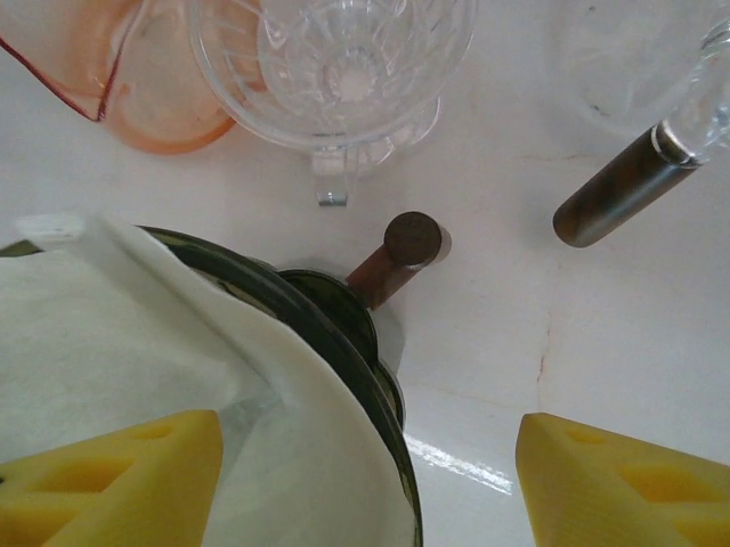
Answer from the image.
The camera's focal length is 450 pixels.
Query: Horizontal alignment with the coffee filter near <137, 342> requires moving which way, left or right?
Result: It's left for the coffee filter near <137, 342>.
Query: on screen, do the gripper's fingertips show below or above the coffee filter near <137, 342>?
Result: The gripper's fingertips appear below the coffee filter near <137, 342> in the image.
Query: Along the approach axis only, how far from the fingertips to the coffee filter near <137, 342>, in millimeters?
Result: 8 mm in the pointing direction.
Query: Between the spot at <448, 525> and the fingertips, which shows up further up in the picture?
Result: The fingertips are further up in the picture.
